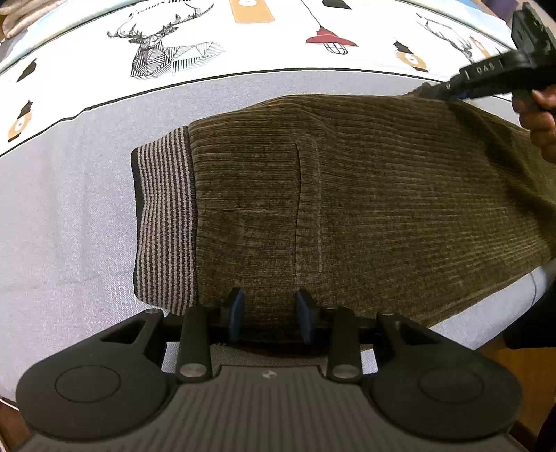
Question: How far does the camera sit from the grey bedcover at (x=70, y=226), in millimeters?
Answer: approximately 196mm

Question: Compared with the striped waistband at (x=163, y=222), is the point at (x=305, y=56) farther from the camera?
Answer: yes

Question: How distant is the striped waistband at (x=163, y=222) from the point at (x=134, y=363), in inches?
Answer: approximately 3.6in

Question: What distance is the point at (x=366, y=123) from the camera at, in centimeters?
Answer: approximately 17.3cm

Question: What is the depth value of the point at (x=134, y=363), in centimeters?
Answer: approximately 5.8cm

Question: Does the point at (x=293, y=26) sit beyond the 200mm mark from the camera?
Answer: yes

